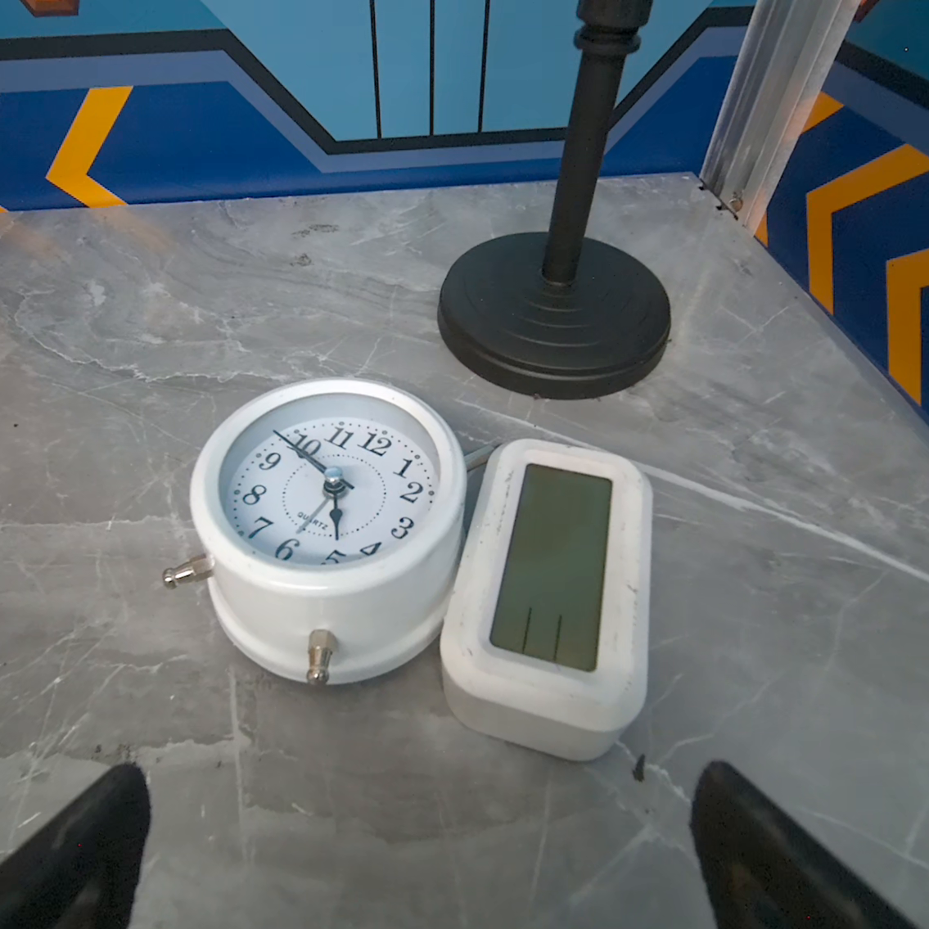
1. Would the claim 'the white round alarm clock at (331, 526) sits to the left of the white digital clock at (548, 596) from the camera's view' be accurate?
Options: no | yes
yes
2. Copying the photo's arrangement of the white round alarm clock at (331, 526) and the white digital clock at (548, 596) onto a shelf, which side would the white round alarm clock at (331, 526) occupy, left or right?
Options: left | right
left
